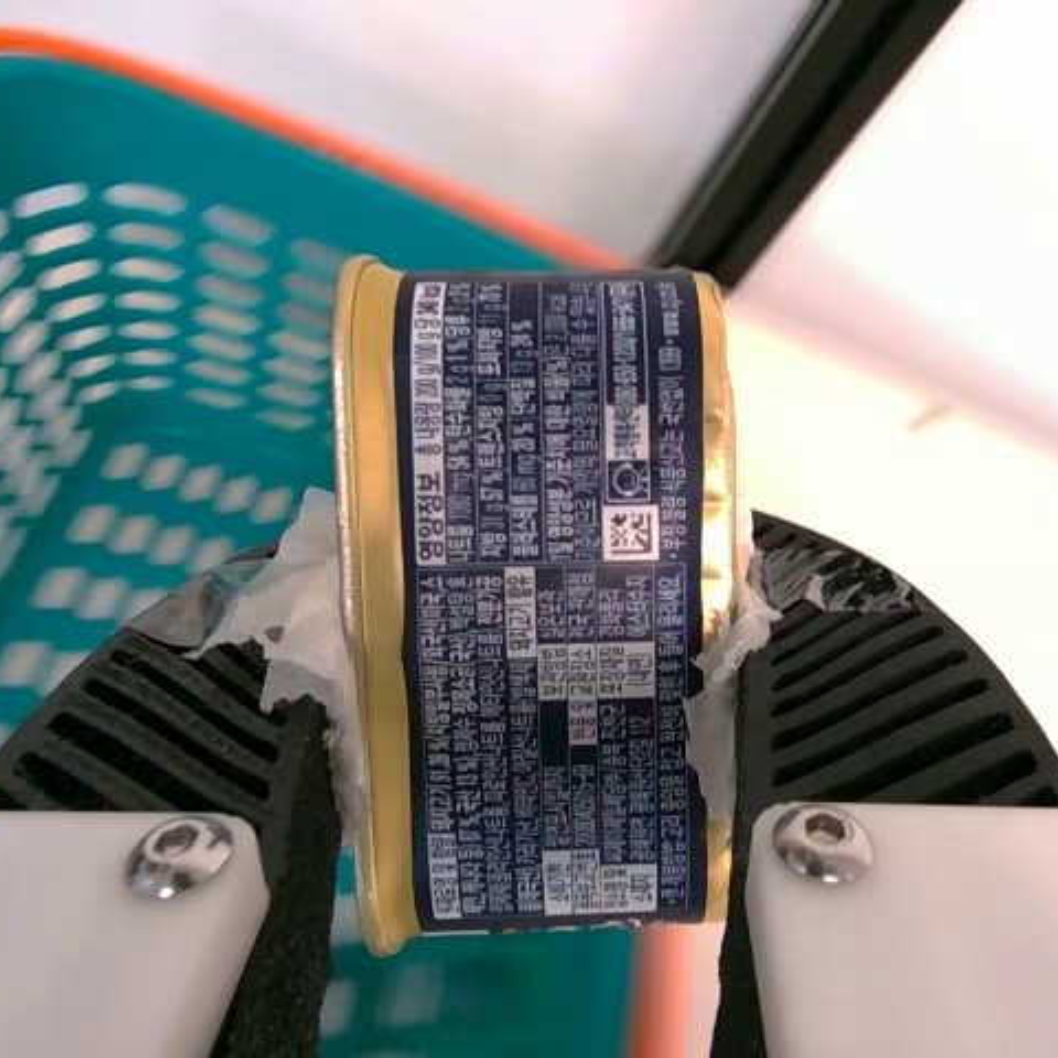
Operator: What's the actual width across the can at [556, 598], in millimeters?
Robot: 46 mm.
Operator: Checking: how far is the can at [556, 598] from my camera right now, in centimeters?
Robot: 10.0 cm.
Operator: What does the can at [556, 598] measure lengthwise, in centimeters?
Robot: 7.9 cm.
